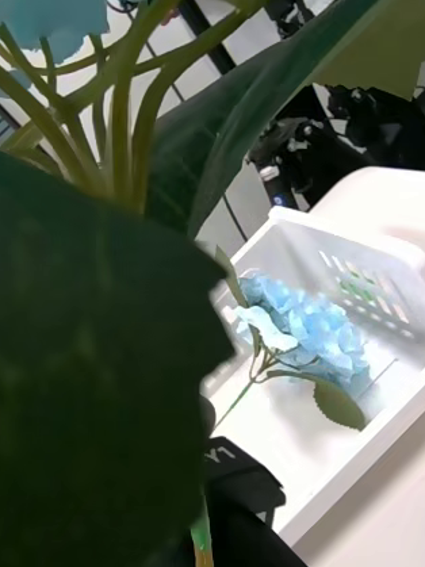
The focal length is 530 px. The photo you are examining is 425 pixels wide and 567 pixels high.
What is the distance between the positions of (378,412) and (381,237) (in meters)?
0.156

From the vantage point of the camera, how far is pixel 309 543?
43.2 cm

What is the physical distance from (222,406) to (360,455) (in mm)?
233

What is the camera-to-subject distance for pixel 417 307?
1.527 ft

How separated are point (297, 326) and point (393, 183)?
361 mm

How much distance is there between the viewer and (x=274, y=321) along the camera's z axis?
48.7cm

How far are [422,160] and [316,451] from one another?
1.994 ft

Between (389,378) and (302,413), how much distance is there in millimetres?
95

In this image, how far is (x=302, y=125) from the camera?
3.180ft

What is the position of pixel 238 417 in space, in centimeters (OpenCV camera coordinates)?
(3.0, 15.2, 59.4)

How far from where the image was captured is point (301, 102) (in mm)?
995

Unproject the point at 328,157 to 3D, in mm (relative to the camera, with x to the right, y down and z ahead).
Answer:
(202, -218, 954)

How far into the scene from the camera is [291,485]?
47.9 cm

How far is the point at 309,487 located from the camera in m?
0.426

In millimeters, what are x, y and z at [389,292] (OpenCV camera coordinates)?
(162, 9, 494)

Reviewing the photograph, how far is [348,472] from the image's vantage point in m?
0.420

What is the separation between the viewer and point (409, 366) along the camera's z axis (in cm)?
49.0

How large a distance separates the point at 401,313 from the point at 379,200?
0.876ft
